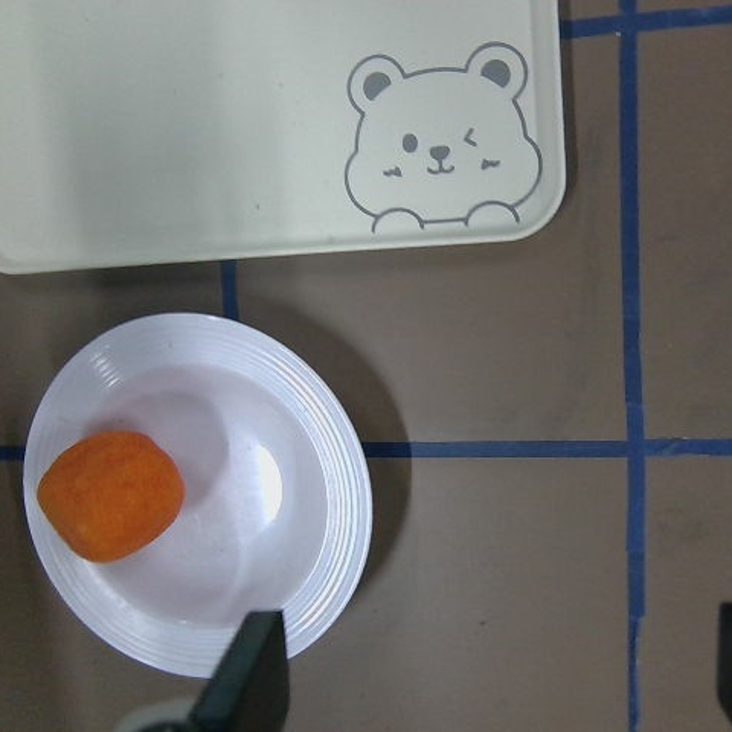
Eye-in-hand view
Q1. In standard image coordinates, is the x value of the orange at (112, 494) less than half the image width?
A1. yes

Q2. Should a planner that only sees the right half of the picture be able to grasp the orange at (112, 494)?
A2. no

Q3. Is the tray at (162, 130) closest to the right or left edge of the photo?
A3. left

